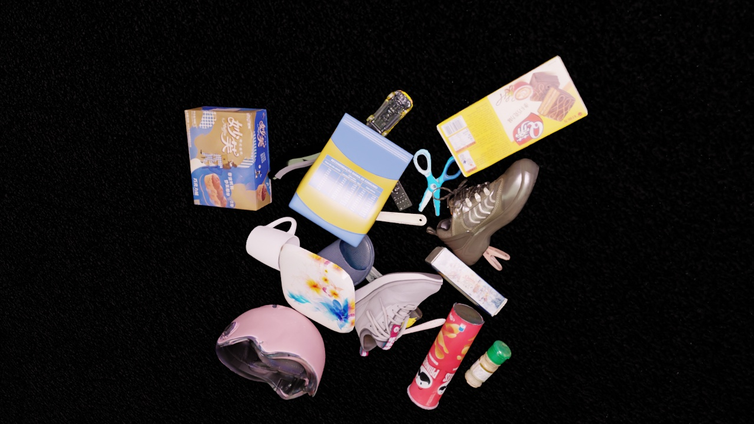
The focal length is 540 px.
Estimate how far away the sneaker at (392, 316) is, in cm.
105.3
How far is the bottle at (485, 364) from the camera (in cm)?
110.7
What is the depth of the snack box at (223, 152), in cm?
113.7
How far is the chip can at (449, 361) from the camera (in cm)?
111.6
